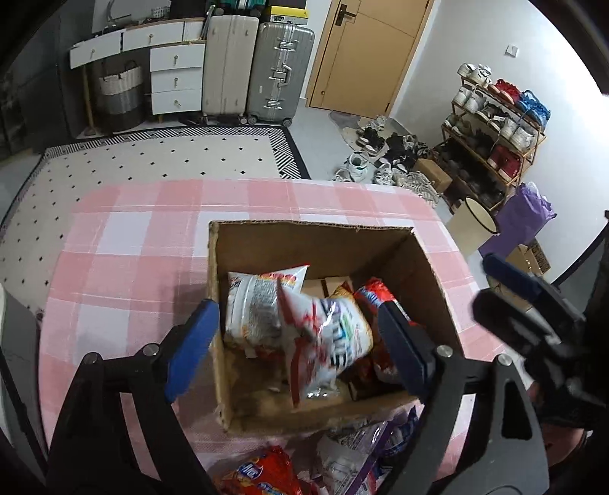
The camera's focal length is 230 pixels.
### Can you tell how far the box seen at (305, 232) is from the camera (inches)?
around 9.3 in

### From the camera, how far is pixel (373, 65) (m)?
around 2.319 m

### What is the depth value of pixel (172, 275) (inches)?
around 11.0 in

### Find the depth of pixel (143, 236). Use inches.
around 11.9 in

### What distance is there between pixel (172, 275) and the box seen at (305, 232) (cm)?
around 19.0 cm

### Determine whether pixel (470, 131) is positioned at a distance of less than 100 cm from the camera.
no

